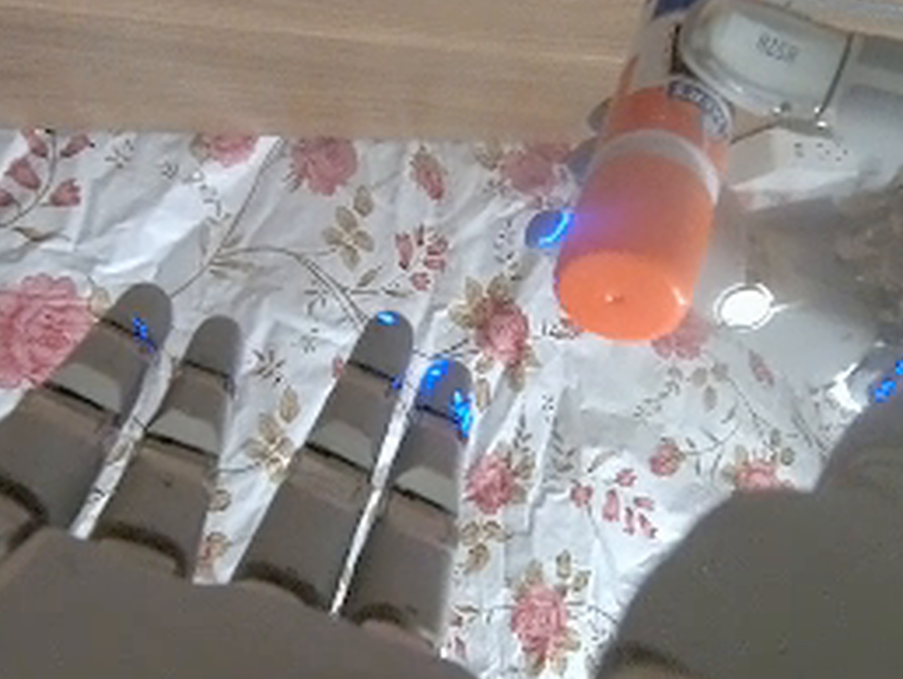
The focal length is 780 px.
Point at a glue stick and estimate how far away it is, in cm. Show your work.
Location: (642, 229)
Edges: (606, 112), (725, 152)
Size in pixels = sqrt((725 - 606)**2 + (152 - 112)**2) = 126 px
True size ~ 2.5 cm
Depth = focal length * true size / size in pixels = 780 * 2.5 / 126 = 15.5 cm
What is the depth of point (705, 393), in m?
0.758
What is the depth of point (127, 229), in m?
0.603
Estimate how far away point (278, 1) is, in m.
0.446
